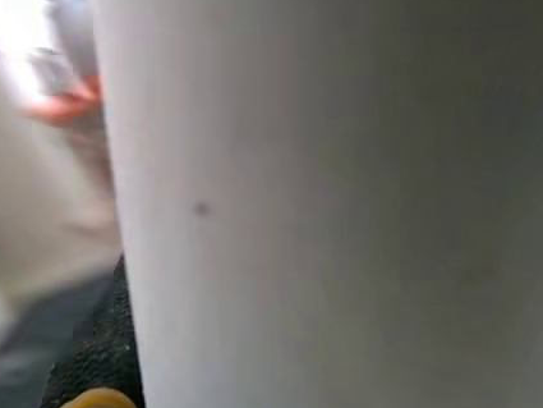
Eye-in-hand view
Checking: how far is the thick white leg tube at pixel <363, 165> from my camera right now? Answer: Somewhere near 0.045 m.
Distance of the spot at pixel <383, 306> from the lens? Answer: About 0.052 m.
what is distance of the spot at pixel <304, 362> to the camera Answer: I'd say 0.056 m.
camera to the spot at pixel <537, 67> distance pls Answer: It's about 0.042 m away.
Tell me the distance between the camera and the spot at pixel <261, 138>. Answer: The camera is 0.046 m from the spot at pixel <261, 138>.
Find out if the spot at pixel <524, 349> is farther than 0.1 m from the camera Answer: no
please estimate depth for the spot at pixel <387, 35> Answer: 0.040 m or so.
